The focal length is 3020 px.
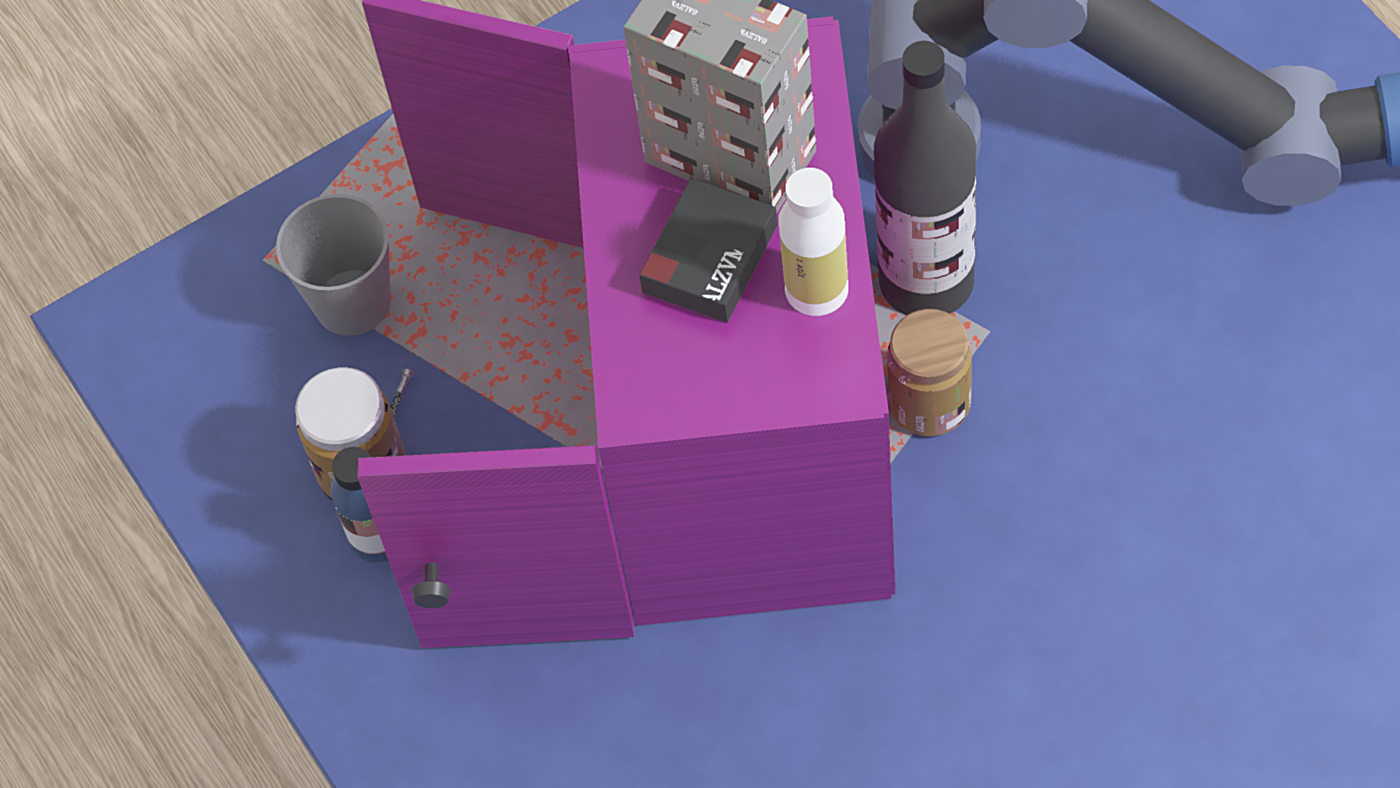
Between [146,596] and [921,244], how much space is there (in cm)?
134.4

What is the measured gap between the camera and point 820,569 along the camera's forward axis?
2.212m

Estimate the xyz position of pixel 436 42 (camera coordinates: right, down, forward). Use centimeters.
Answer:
(-19.5, -26.0, 223.3)

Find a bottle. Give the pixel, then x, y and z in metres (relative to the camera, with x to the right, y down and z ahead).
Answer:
[925, 192], at (0.166, -0.148, 2.220)

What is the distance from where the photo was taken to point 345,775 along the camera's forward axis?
7.320 feet

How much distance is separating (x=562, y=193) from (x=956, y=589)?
0.439 meters

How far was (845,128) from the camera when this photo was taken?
83.98 inches

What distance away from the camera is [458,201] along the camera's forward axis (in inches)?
95.79

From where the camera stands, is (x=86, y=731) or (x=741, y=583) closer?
(x=741, y=583)

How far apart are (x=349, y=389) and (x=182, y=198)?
1.379 meters

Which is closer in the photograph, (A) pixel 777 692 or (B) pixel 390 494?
(B) pixel 390 494

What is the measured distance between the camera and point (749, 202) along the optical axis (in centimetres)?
207.9

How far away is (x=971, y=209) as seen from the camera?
2280 millimetres

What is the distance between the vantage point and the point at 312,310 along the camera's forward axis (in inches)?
94.23

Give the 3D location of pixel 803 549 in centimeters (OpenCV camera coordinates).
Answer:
(7.5, 11.2, 218.1)

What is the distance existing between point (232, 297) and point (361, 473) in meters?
0.460

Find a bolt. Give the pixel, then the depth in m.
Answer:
[401, 388], 2.378 m

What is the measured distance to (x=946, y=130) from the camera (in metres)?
2.194

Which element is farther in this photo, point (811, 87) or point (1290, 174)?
point (1290, 174)
